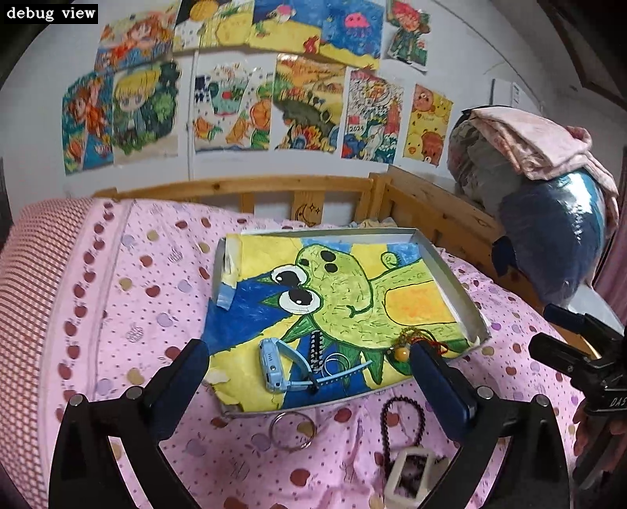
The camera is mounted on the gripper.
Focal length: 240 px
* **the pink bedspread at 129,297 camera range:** 0.232 metres
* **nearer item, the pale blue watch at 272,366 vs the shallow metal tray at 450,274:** the pale blue watch
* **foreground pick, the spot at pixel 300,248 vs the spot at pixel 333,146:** the spot at pixel 300,248
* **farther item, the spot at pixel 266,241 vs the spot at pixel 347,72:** the spot at pixel 347,72
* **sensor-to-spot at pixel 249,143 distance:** 0.724 metres
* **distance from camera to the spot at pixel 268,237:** 0.358 metres
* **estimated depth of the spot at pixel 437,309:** 0.331 metres
